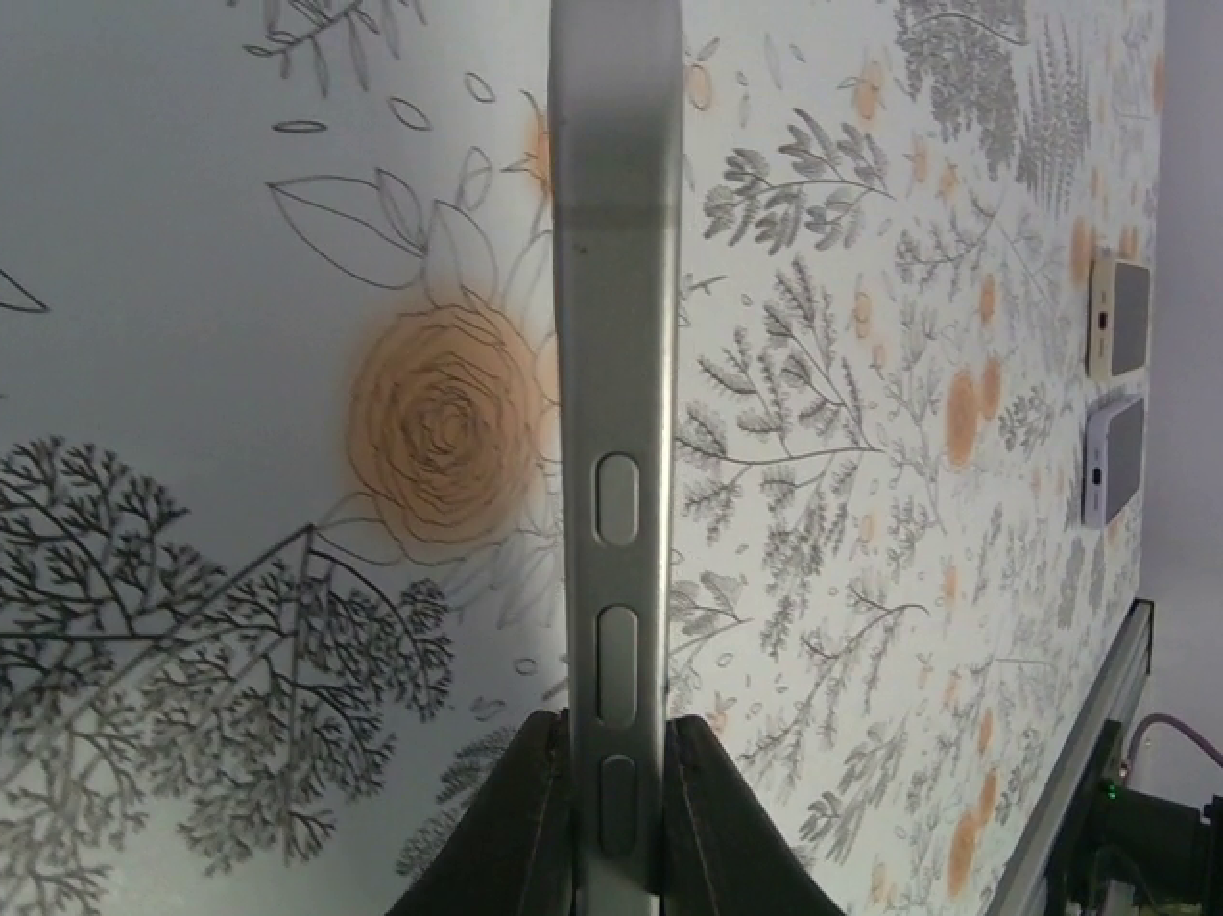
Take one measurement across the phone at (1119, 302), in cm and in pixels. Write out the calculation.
Actual span: about 7.9 cm
Edge pixels: (1116, 378), (1122, 259)
Apparent span = sqrt((1122 - 1116)^2 + (378 - 259)^2) = 119 px
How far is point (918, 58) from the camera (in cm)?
27.2
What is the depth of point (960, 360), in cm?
32.6
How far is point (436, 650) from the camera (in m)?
0.14
